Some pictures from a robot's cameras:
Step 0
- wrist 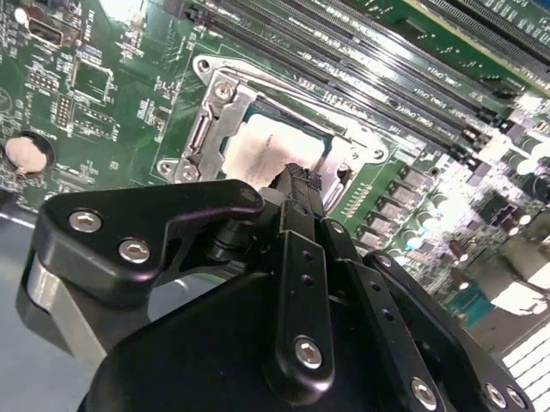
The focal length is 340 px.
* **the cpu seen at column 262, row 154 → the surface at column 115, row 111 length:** 74 mm.
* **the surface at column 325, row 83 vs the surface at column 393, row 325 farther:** The surface at column 325, row 83.
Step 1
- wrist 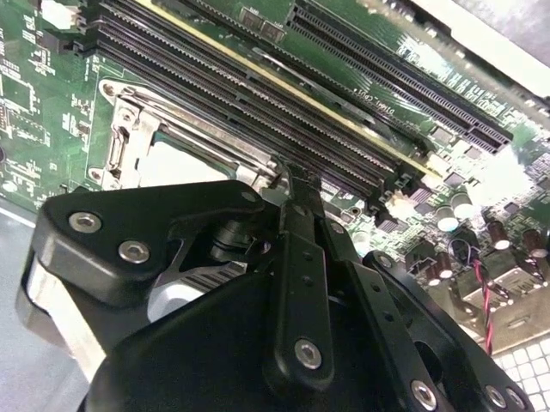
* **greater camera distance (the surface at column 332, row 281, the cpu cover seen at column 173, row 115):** The cpu cover seen at column 173, row 115.
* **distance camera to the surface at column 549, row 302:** 144 mm.
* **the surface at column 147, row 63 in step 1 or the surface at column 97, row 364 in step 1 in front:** The surface at column 97, row 364 in step 1.
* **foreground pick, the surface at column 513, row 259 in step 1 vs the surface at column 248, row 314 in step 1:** The surface at column 248, row 314 in step 1.
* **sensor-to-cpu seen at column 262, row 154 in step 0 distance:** 164 mm.
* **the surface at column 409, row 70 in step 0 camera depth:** 151 mm.
